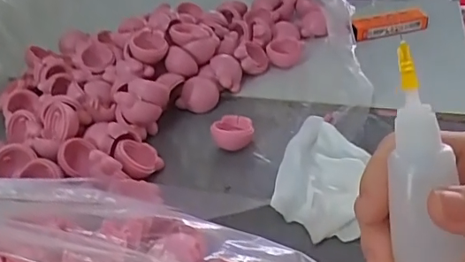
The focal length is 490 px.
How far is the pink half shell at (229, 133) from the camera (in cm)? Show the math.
Edges: (210, 131), (254, 131)
Real size: about 3.1 cm
Size in pixels = 254 - 210 = 44 px
Depth = focal length * real size / size in pixels = 490 * 3.1 / 44 = 34.5 cm
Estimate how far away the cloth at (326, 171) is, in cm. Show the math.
Edges: (317, 116), (317, 243)
Real size: about 7.9 cm
Size in pixels = 243 - 116 = 127 px
Depth = focal length * real size / size in pixels = 490 * 7.9 / 127 = 30.5 cm
